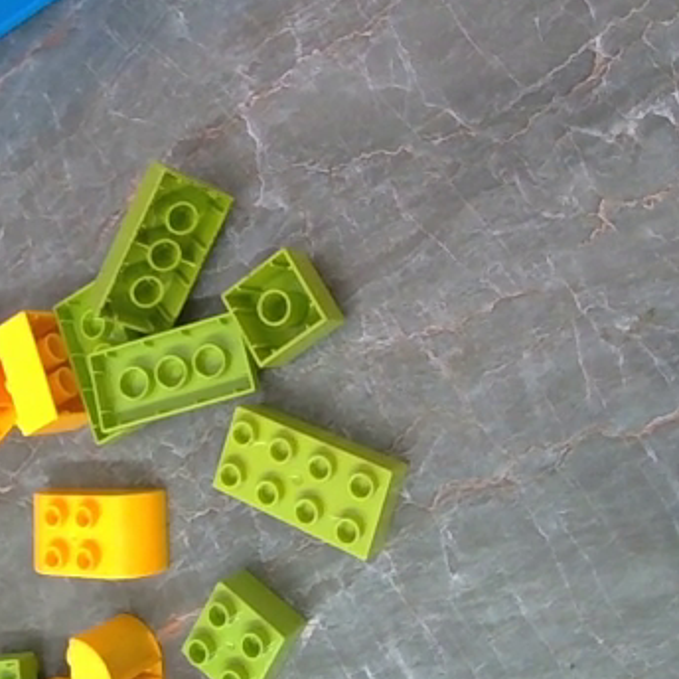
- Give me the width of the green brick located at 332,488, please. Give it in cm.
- 3.4 cm
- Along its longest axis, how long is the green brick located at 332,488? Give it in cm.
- 6.5 cm
